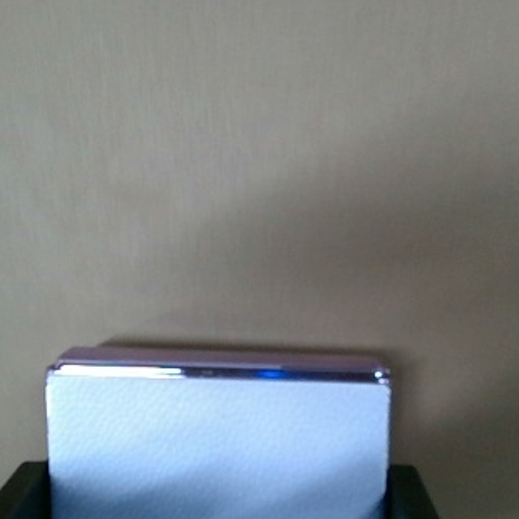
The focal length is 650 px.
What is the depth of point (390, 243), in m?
0.148
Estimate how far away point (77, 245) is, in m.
0.156
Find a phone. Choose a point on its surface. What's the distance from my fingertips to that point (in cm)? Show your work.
Where the fingertips would meet: at (224, 489), depth: about 16.4 cm
Phone: at (220, 476), depth: about 13.9 cm
Ahead = object depth - fingertip depth = 13.9 - 16.4 = -2.5 cm
Right of the fingertips: about 0.1 cm
Down from the fingertips: about -1.2 cm
Distance = sqrt(ahead^2 + right^2 + down^2) = sqrt((-2.5)^2 + 0.1^2 + (-1.2)^2) = 2.8 cm
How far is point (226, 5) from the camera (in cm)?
14.8
